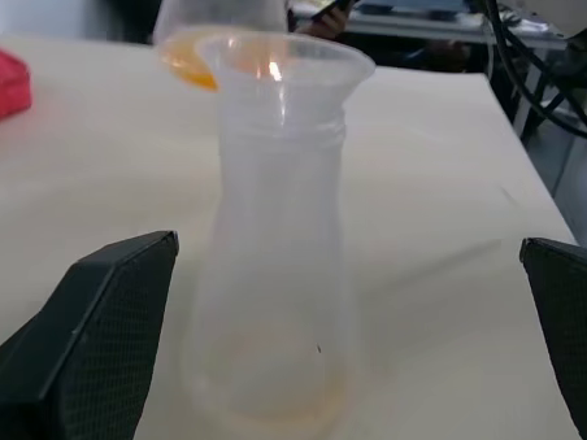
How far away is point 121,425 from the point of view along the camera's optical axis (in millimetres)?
73

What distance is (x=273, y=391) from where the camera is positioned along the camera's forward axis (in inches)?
9.10

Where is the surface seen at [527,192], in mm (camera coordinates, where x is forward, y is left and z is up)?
(432, -201, 23)

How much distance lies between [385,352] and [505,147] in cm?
34.7

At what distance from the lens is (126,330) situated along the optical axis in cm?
7.5

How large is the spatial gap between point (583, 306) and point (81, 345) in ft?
0.240

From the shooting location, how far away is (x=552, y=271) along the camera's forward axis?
90 millimetres

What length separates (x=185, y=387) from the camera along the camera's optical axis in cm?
23.1

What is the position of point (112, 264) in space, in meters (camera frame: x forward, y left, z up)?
(0.077, 0.027, -0.007)

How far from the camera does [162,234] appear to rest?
0.323 ft

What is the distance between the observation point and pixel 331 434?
0.700ft

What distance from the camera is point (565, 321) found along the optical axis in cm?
8.5

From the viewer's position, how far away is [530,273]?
0.329ft

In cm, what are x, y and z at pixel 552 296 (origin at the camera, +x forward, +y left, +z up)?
(9.0, -4.6, -1.4)
